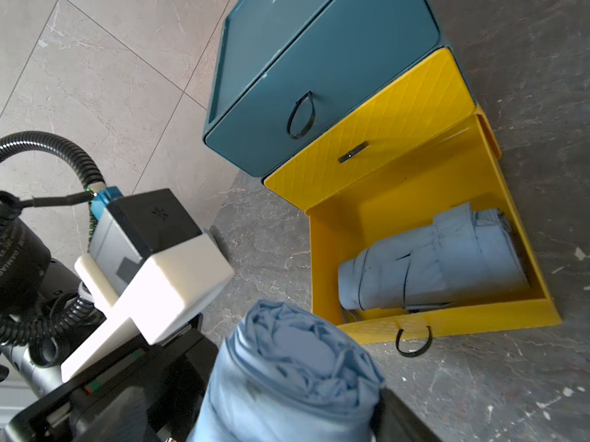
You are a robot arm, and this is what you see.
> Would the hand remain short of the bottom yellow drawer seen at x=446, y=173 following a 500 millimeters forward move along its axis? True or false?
False.
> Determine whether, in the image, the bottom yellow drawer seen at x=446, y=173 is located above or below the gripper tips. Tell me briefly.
In the image, the bottom yellow drawer seen at x=446, y=173 is above the gripper tips.
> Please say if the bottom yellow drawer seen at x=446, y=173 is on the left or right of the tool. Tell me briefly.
Right, that's it.
